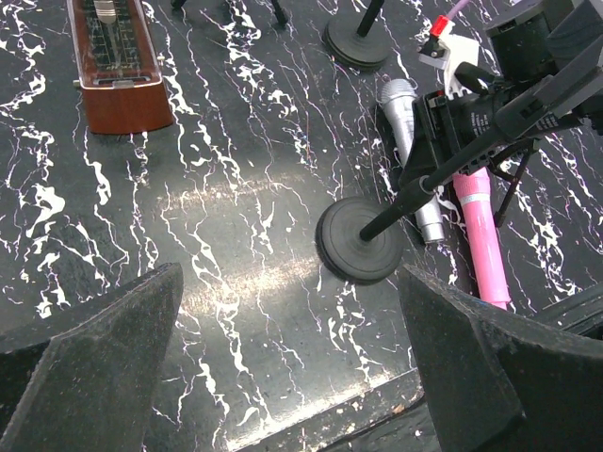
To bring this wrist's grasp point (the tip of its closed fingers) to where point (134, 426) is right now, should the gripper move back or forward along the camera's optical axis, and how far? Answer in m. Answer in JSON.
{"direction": "back", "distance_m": 0.044}

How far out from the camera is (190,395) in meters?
0.350

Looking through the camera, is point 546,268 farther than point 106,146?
Yes

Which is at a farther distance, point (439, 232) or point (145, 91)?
point (439, 232)

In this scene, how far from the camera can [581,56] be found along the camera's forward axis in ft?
0.531

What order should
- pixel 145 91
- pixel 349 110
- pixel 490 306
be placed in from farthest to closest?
pixel 349 110 > pixel 145 91 > pixel 490 306

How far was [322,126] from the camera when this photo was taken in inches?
19.80

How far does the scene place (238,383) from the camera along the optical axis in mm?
364

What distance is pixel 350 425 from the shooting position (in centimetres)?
38.3

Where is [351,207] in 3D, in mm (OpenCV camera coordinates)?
(70, -26, 455)

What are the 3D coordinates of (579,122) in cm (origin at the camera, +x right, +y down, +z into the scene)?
(25.0, -9.3, 32.0)

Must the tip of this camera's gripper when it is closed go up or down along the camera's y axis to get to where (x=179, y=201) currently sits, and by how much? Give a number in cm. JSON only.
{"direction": "up", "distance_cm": 5.0}

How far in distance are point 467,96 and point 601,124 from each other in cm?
11.7

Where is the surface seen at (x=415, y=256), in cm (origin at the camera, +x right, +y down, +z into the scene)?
(15.3, 3.5, 46.8)

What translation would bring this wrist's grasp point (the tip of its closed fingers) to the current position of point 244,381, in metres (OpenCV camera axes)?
(-0.048, 0.134, 0.216)

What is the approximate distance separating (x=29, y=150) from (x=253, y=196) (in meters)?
0.246

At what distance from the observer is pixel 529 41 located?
29.9 centimetres

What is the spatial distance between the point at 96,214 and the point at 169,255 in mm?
88

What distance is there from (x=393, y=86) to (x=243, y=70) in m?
0.207

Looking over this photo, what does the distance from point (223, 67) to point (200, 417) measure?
1.394ft

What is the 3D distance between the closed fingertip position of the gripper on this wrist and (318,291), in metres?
0.276

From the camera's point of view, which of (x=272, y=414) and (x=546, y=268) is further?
(x=546, y=268)

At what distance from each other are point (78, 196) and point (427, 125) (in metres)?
0.380

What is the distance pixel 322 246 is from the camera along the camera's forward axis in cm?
43.1

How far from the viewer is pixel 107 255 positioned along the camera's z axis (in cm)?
37.5

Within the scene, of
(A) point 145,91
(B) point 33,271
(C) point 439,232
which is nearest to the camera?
(B) point 33,271

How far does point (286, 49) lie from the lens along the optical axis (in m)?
0.538
